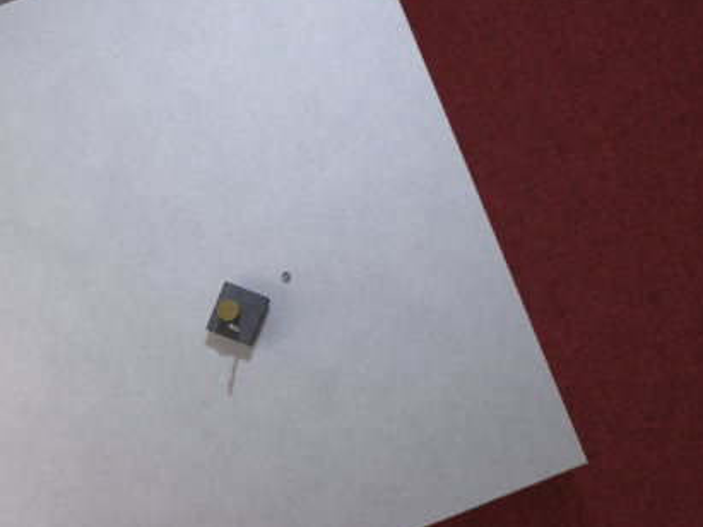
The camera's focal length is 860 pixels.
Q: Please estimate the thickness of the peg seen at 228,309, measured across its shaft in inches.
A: 1.0
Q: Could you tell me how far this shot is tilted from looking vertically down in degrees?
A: 10
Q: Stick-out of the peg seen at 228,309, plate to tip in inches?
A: 1.0
